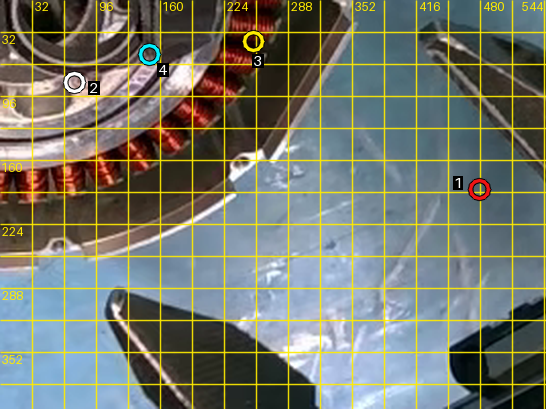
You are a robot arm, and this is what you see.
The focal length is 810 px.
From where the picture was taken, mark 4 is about 0.090 metres away.
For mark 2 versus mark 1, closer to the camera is mark 2.
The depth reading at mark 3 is 0.117 metres.
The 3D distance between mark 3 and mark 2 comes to 0.027 metres.
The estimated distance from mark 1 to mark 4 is 0.138 metres.
